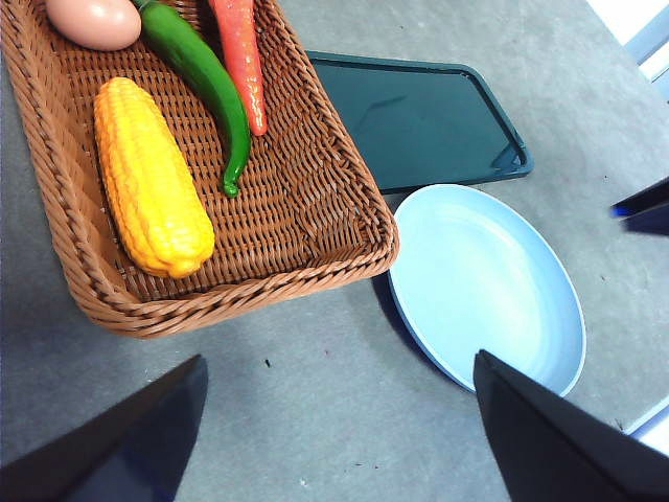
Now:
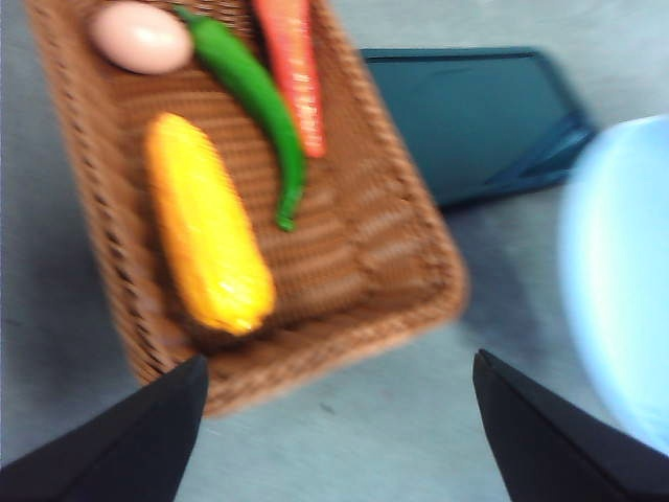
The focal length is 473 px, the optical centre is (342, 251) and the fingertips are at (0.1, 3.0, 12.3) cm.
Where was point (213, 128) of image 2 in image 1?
[162, 102]
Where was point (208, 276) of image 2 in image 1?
[151, 217]
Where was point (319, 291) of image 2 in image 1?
[264, 253]
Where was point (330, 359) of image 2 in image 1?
[270, 291]
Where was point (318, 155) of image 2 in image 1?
[264, 131]
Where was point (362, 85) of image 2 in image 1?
[304, 68]
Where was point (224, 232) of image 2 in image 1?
[170, 179]
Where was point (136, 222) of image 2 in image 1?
[82, 175]
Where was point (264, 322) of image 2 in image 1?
[210, 277]
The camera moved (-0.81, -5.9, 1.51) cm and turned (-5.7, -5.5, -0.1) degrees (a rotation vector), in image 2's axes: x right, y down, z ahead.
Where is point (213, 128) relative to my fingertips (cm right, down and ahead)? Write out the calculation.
Same point in image 1: (162, 102)
Lens distortion: small
Without the rotation = (162, 102) rotated by (5.7, 5.5, 0.1) degrees = (207, 54)
Parallax in y = 54 - 128 = -74 px
Pixels from centre = 54 - 251 = -197 px
Depth = (focal length * move down - pixels from centre * move ahead) / parallax = (473 * (-5.9) - (-197) * 1.51) / (-74) = (-2790.7 - (-297.47)) / (-74) = -2493.23 / (-74) = 33.7 cm
Right of the camera = (x - centre x) * depth / focal length = (213 - 342) * 33.7 / 473 = -9.2 cm
Down from the camera = (y - centre y) * depth / focal length = (128 - 251) * 33.7 / 473 = -8.8 cm
From the fingertips = (right, down, depth) - fingertips = (-9.2, -8.8, 33.7) - (0.1, 3.0, 12.3) = (-9.3, -11.8, 21.4) cm
Between the fingers? no
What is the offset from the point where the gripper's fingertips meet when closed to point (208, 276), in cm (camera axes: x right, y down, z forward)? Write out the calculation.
Same point in image 1: (151, 217)
Lens distortion: small
Without the rotation = (151, 217) rotated by (5.7, 5.5, 0.1) degrees = (200, 171)
Parallax in y = 171 - 276 = -105 px
Pixels from centre = 171 - 251 = -80 px
Depth = (focal length * move down - pixels from centre * move ahead) / parallax = (473 * (-5.9) - (-80) * 1.51) / (-105) = (-2790.7 - (-120.8)) / (-105) = -2669.9 / (-105) = 25.4 cm
Right of the camera = (x - centre x) * depth / focal length = (208 - 342) * 25.4 / 473 = -7.2 cm
Down from the camera = (y - centre y) * depth / focal length = (276 - 251) * 25.4 / 473 = 1.3 cm
From the fingertips = (right, down, depth) - fingertips = (-7.2, 1.3, 25.4) - (0.1, 3.0, 12.3) = (-7.3, -1.7, 13.1) cm
Between the fingers? no
